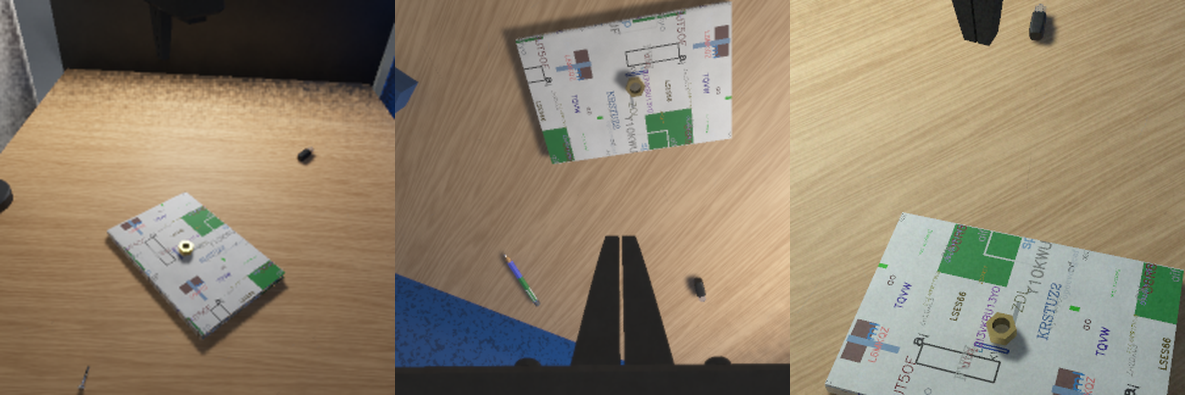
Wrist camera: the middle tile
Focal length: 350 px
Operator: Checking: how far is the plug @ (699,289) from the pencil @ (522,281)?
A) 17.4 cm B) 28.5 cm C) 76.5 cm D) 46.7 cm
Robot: B
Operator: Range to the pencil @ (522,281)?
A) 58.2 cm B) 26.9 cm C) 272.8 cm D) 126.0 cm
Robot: A
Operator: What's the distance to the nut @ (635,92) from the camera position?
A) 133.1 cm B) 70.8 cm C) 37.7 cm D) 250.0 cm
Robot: C
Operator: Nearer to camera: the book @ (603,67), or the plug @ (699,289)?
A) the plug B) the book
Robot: B
